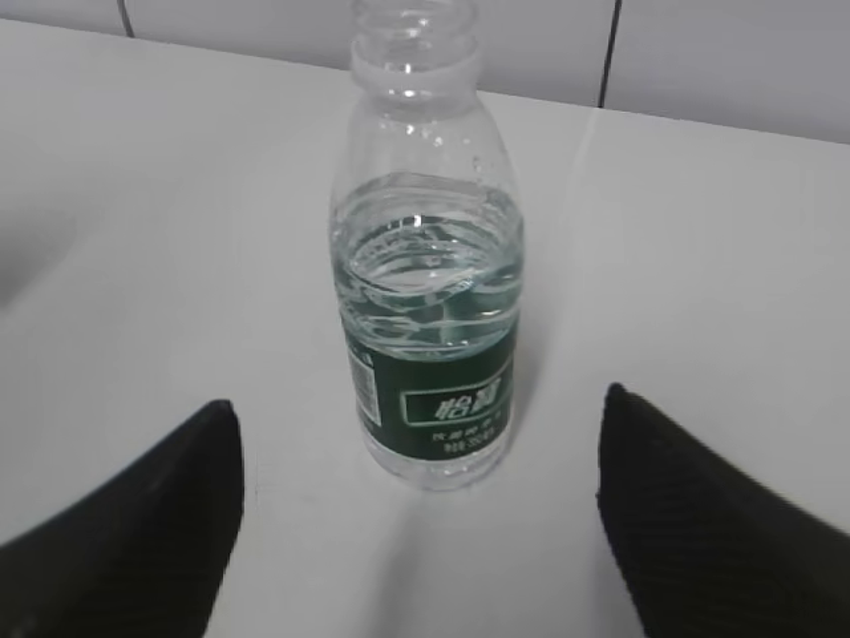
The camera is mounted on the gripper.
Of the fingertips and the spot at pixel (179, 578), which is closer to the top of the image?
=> the fingertips
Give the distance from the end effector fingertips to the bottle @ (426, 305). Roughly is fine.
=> 7 centimetres
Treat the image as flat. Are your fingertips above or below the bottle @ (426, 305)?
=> below
